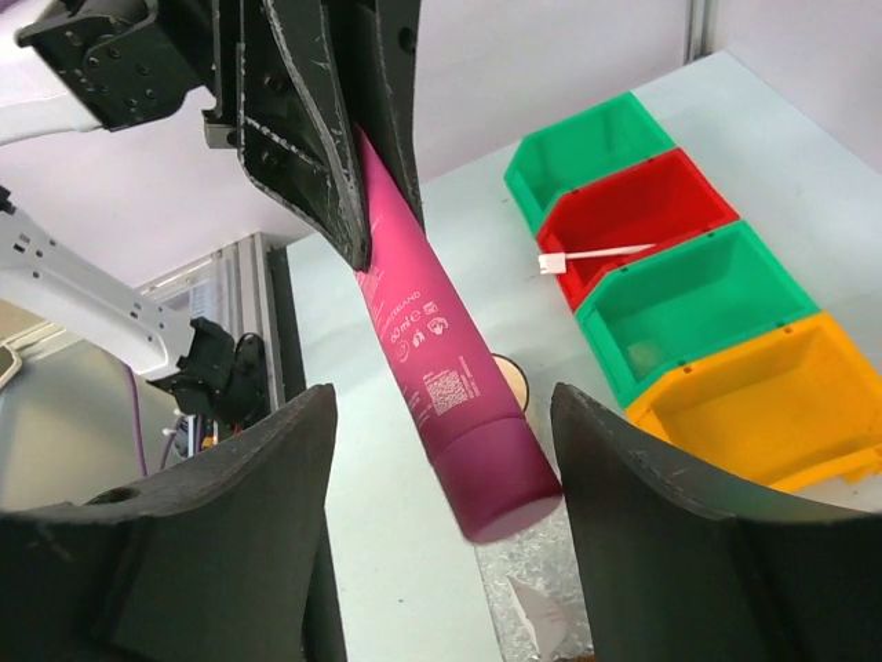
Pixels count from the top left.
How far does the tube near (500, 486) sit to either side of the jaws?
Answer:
right: 1.5 cm
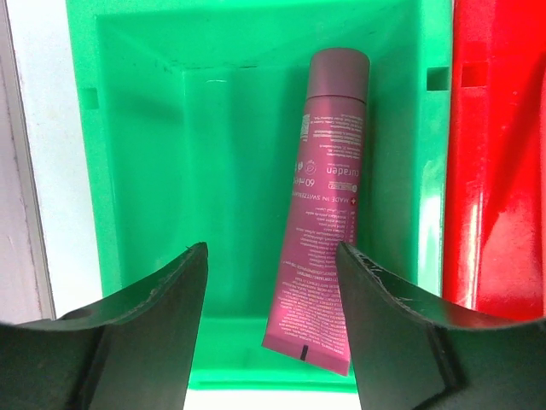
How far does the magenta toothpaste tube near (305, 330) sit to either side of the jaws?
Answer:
right: 1.6 cm
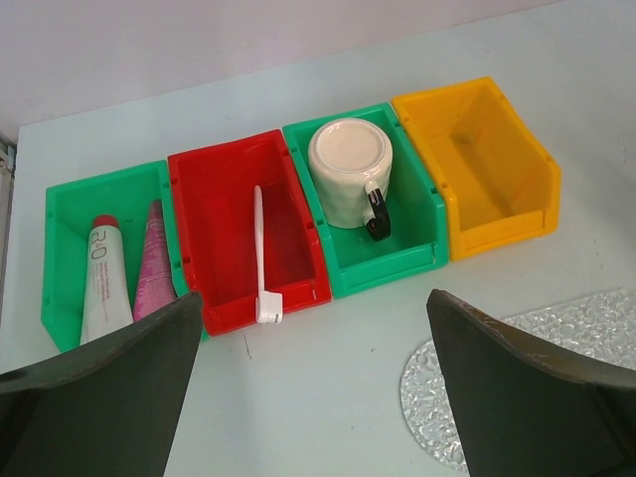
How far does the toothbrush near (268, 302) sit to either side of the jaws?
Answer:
left: 4.5 cm
